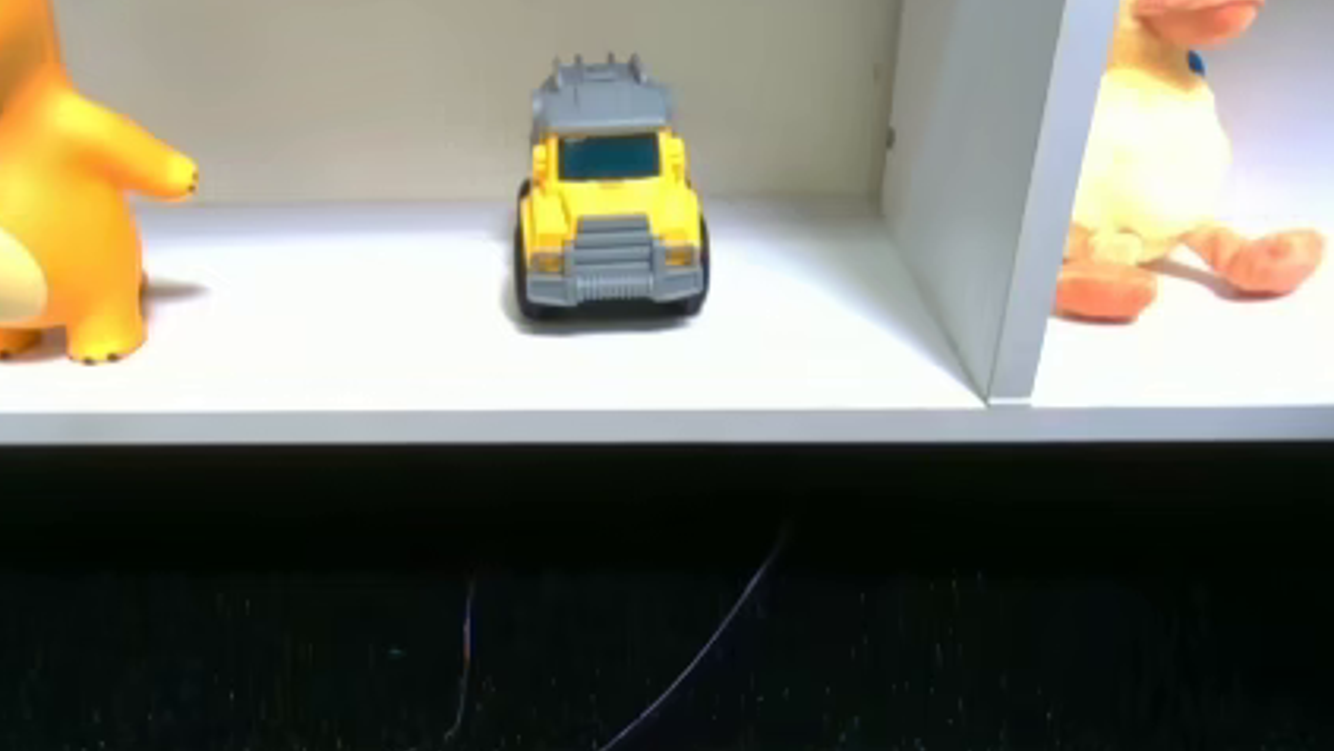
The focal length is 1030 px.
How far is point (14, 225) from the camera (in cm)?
29.8
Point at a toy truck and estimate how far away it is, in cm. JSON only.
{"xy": [613, 228], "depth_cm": 31.6}
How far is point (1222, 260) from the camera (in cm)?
33.1
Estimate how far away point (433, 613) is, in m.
0.379
